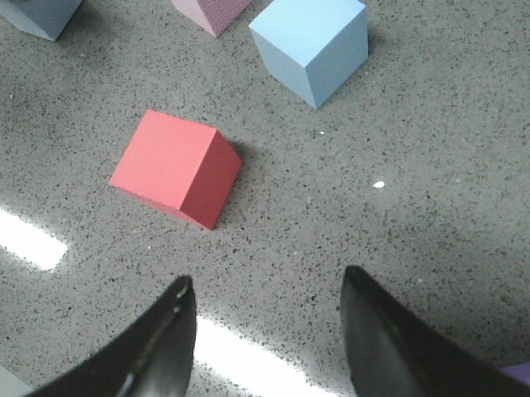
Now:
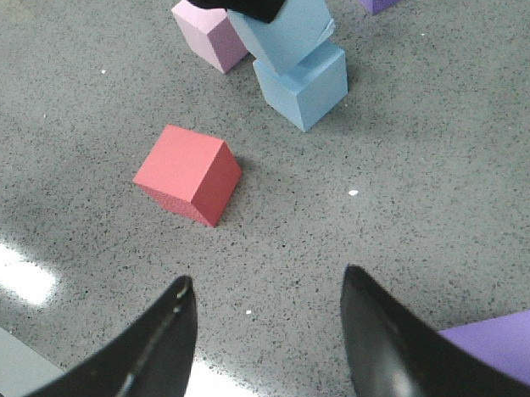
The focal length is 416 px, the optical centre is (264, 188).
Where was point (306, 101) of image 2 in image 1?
[318, 73]
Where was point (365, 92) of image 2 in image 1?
[389, 56]
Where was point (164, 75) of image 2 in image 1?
[145, 42]
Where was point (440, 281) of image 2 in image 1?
[489, 297]
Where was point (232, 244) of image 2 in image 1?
[234, 251]
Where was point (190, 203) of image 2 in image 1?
[179, 211]
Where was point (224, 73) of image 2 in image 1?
[216, 36]
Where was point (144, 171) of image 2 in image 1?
[123, 170]
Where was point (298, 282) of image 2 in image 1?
[314, 298]
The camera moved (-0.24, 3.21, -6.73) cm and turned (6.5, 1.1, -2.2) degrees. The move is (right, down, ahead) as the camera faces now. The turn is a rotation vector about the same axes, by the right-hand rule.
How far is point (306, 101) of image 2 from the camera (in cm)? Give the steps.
In image 1: (318, 73)
Lens distortion: small
Corrected for the turn = (318, 73) rotated by (-6.5, -1.1, 2.2) degrees = (312, 125)
Disparity in y = 125 - 101 = 24 px
Pixels from centre = 125 - 188 = -63 px
Depth = (focal length * move down - pixels from centre * move ahead) / disparity = (416 * 3.21 - (-63) * (-6.73)) / 24 = (1335.36 - 423.99) / 24 = 911.37 / 24 = 38.0 cm
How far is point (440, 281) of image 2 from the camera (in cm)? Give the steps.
In image 1: (489, 297)
Lens distortion: small
Corrected for the turn = (489, 297) rotated by (-6.5, -1.1, 2.2) degrees = (482, 357)
Disparity in y = 357 - 281 = 76 px
Pixels from centre = 357 - 188 = 169 px
Depth = (focal length * move down - pixels from centre * move ahead) / disparity = (416 * 3.21 - 169 * (-6.73)) / 76 = (1335.36 - (-1137.37)) / 76 = 2472.73 / 76 = 32.5 cm
